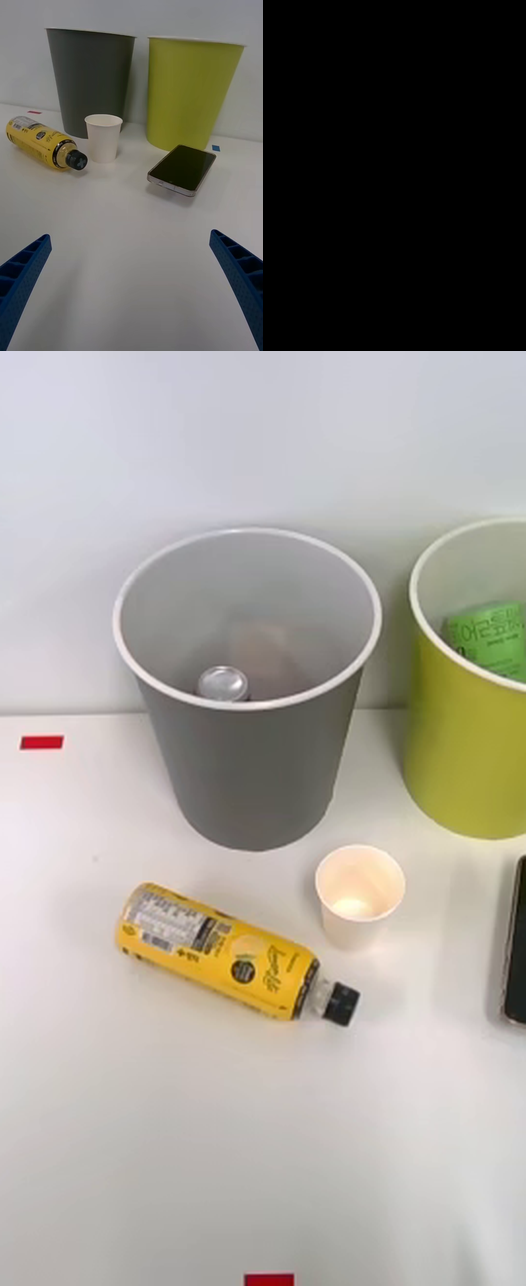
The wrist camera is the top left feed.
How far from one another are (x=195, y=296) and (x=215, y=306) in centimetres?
2.1

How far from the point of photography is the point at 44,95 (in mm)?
702

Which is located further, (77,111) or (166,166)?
(77,111)

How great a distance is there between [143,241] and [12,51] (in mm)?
703

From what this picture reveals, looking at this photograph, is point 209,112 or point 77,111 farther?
point 77,111

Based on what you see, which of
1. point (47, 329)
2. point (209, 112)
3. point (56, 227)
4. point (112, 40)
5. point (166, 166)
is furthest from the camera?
point (209, 112)

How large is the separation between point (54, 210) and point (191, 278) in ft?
0.653

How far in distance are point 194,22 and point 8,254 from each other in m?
0.603

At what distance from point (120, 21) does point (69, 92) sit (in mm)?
240

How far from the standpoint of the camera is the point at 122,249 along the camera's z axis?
0.258m

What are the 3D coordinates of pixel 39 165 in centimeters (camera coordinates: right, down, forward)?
(-17.3, -1.9, 40.7)

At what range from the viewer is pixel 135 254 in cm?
25.3

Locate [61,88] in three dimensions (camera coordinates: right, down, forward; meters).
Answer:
(-0.157, -0.201, 0.489)

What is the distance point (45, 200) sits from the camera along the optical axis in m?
0.324

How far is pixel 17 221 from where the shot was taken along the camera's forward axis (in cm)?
28.2

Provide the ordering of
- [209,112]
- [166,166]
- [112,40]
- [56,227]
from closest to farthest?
1. [56,227]
2. [166,166]
3. [112,40]
4. [209,112]

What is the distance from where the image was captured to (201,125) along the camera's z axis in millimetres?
478

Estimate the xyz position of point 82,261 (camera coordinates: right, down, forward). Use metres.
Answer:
(-0.054, 0.095, 0.238)

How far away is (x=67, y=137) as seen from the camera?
384 mm

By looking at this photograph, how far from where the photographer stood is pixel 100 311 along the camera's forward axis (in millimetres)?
195

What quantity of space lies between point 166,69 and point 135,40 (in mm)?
205

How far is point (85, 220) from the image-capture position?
29.3 cm

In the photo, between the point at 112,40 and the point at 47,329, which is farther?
the point at 112,40
